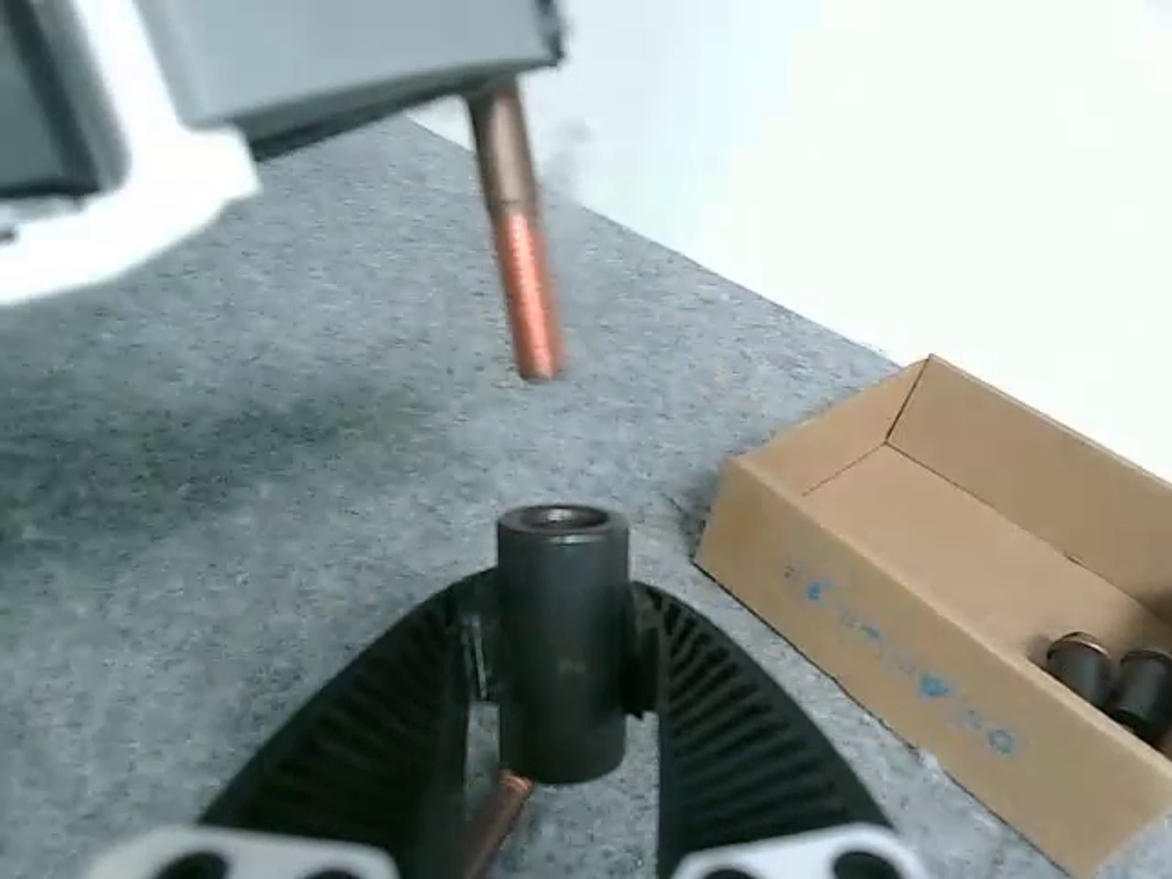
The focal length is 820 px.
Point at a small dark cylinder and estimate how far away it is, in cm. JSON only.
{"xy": [563, 559], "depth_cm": 11.0}
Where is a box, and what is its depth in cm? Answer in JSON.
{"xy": [929, 530], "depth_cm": 34.8}
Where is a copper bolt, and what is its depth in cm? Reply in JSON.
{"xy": [499, 114], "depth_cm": 13.7}
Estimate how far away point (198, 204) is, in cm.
8.4
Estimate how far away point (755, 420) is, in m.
0.40
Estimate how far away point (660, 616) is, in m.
0.12
